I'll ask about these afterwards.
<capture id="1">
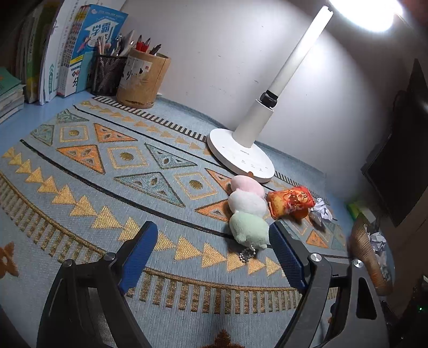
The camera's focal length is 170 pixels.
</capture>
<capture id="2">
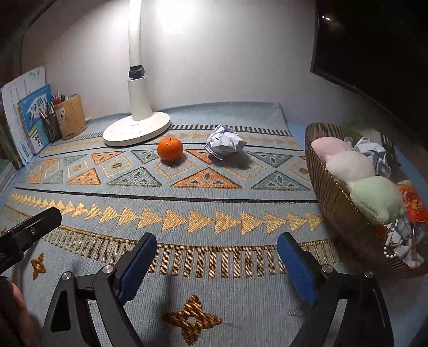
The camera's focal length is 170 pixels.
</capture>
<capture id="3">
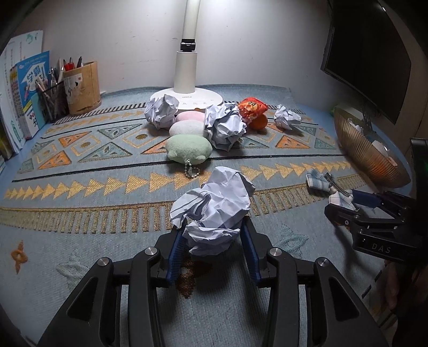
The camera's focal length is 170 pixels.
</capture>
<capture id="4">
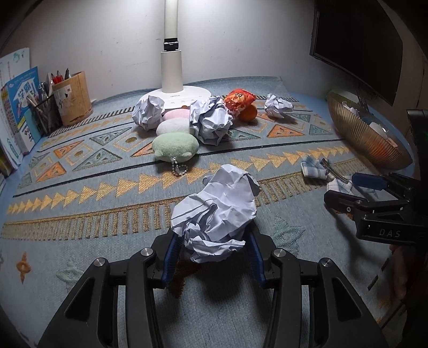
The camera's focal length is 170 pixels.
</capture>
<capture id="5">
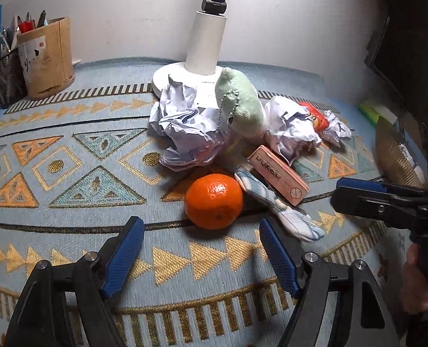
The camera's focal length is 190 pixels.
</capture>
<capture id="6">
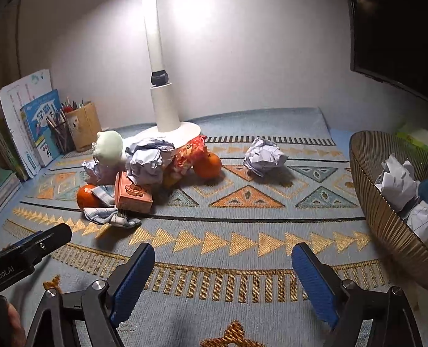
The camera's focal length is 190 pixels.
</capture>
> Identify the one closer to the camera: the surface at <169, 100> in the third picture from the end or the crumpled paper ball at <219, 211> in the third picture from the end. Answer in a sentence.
The closer one is the crumpled paper ball at <219, 211> in the third picture from the end.
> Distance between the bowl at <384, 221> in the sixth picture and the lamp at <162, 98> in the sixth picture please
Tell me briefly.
I get 0.388 meters.
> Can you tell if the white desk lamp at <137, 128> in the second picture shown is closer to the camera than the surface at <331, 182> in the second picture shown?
no
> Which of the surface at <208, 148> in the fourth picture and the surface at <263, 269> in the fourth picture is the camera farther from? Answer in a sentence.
The farther one is the surface at <208, 148> in the fourth picture.
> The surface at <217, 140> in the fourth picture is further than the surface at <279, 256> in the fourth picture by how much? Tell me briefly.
Something like 0.140 meters.
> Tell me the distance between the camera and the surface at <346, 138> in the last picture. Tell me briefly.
That's 0.341 meters.
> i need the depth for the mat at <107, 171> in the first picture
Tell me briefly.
The depth is 0.161 meters.
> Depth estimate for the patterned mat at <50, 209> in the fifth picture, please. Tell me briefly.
I'd say 0.107 meters.
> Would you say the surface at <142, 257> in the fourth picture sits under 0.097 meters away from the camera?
yes
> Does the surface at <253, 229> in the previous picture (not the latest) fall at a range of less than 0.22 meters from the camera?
yes
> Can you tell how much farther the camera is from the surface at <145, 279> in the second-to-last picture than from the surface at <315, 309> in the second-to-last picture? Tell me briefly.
The gap is 0.059 meters.
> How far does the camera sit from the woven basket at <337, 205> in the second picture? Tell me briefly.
Maybe 0.105 meters.
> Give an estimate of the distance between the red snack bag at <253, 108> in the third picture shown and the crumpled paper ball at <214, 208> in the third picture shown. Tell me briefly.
Around 0.201 meters.
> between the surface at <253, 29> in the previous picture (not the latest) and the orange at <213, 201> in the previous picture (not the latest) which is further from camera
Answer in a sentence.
The surface at <253, 29> in the previous picture (not the latest) is farther.
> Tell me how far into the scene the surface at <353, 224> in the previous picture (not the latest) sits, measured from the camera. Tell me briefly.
That's 0.172 meters.
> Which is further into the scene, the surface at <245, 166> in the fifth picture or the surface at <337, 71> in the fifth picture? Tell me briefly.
It's the surface at <337, 71> in the fifth picture.
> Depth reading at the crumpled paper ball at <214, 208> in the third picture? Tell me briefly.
Looks like 0.100 meters.
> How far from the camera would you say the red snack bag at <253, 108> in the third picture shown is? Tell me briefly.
Close to 0.239 meters.
